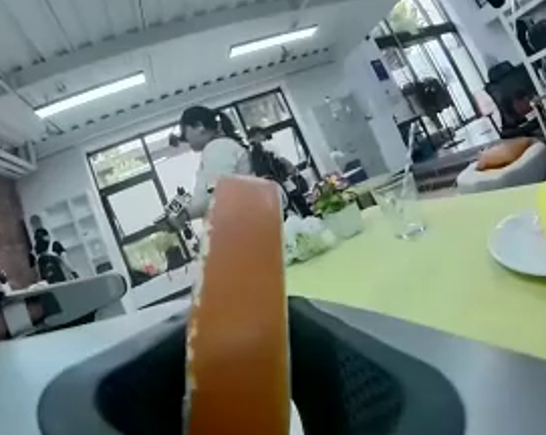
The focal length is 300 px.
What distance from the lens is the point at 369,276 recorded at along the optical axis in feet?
1.498

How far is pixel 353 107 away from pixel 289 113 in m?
1.101

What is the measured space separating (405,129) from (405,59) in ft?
4.123

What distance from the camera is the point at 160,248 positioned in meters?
4.566

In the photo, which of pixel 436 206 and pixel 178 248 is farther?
pixel 178 248

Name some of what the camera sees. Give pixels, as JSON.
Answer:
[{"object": "bread", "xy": [234, 256]}]

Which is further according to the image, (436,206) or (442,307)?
(436,206)

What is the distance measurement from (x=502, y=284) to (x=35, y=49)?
10.931 feet

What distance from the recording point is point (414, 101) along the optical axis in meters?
4.871

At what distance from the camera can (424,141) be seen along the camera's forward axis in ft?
16.653

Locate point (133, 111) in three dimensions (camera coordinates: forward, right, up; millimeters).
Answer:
(4219, -2165, 1582)

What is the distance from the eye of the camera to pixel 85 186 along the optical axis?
4.007 m

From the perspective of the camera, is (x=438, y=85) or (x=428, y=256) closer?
(x=428, y=256)

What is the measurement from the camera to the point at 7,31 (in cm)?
163.5

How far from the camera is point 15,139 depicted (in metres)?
3.419

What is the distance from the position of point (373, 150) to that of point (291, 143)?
54.96 inches

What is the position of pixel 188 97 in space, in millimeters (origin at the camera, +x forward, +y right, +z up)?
(4433, -1347, 1873)

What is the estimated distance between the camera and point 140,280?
4.484m
